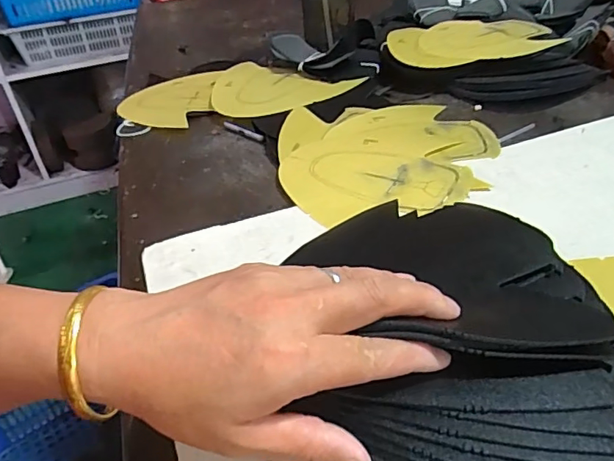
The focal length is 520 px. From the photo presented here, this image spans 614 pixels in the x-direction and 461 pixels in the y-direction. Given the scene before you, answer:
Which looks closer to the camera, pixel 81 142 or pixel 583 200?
pixel 583 200

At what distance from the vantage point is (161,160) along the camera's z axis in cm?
60.7

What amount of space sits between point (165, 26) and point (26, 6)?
77.6 centimetres

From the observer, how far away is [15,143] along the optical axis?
1.929 m

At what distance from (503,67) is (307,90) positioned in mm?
247

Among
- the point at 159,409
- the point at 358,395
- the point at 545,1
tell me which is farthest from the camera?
the point at 545,1

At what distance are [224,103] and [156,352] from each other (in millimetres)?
499

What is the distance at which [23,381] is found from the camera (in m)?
0.242

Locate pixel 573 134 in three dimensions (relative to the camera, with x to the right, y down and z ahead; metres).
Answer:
(0.283, -0.102, 0.553)

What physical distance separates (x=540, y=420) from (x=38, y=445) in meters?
1.184

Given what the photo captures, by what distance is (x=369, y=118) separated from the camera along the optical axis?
620 millimetres

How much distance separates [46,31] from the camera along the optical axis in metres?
1.605

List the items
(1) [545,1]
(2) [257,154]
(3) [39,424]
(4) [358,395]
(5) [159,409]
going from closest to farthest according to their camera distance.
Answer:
(5) [159,409]
(4) [358,395]
(2) [257,154]
(1) [545,1]
(3) [39,424]

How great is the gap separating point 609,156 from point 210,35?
726mm

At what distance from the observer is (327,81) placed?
27.20 inches

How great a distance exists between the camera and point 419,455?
0.229m

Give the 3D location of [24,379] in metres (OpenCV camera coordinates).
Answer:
(-0.131, 0.069, 0.241)

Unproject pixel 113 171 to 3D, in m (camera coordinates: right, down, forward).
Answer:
(-0.698, -0.213, 1.874)

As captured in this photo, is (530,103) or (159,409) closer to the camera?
(159,409)

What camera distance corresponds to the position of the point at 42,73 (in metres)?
1.659

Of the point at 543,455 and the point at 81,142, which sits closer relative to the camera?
the point at 543,455

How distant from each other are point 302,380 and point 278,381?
1.0 cm

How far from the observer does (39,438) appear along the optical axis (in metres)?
1.129
